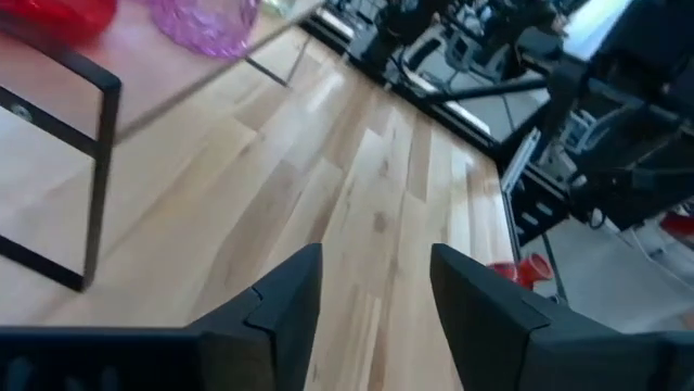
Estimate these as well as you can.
To fix the centring error on the pink ribbed vase at (208, 25), should the camera be rotated right or left?
Answer:
left
If the arm adds an item to the left end of the row formed by the pink ribbed vase at (208, 25) and the red vase at (73, 21), which one does it go next to, the red vase at (73, 21) or the pink ribbed vase at (208, 25)?
Answer:
the red vase
